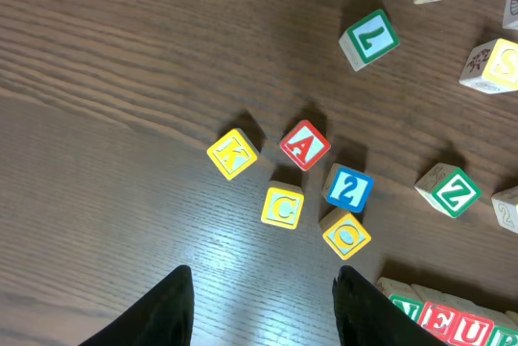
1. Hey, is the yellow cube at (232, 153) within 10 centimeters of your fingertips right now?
No
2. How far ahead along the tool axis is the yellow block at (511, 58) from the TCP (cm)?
16.8
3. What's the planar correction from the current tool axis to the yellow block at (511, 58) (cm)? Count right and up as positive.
(18.3, 4.9)
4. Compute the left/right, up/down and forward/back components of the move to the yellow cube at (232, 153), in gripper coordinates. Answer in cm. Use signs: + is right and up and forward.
(-2.2, -2.2, 15.6)
